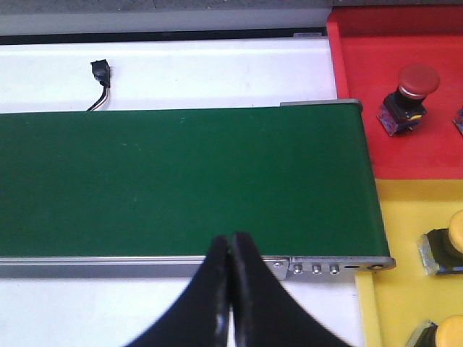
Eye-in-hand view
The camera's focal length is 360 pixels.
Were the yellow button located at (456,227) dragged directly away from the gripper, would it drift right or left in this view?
Right
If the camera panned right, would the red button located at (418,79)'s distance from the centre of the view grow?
No
